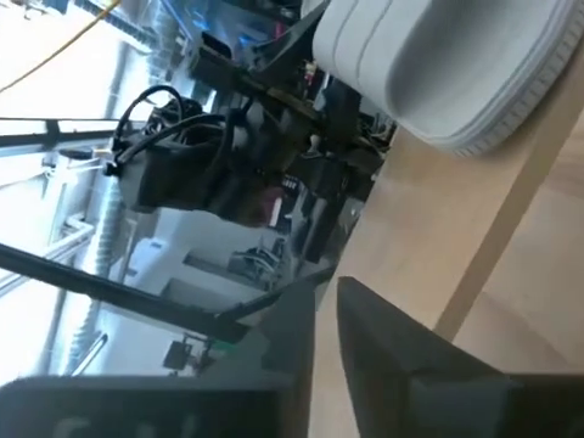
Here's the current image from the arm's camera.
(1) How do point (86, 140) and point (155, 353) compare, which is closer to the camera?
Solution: Point (86, 140).
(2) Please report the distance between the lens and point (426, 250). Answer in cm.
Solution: Approx. 19.6 cm.
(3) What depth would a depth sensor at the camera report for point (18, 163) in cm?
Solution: Approx. 332.9 cm.
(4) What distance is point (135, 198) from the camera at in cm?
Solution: Approx. 31.2 cm.
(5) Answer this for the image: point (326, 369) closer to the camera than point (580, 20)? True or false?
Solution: False.
